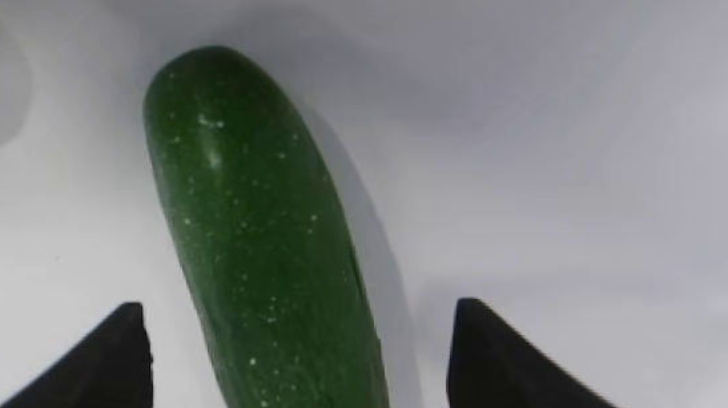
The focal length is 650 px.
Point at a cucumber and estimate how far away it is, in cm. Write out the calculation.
Pixel: (276, 299)
Edge pixels: (202, 328), (361, 281)
Span in the image = sqrt((361 - 202)^2 + (328 - 281)^2) = 166 px
Actual span ≈ 4.0 cm
Distance = focal length * actual span / span in the image = 650 * 4.0 / 166 = 15.7 cm
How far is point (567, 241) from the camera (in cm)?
20.5
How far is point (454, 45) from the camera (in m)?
0.19
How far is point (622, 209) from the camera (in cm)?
20.8
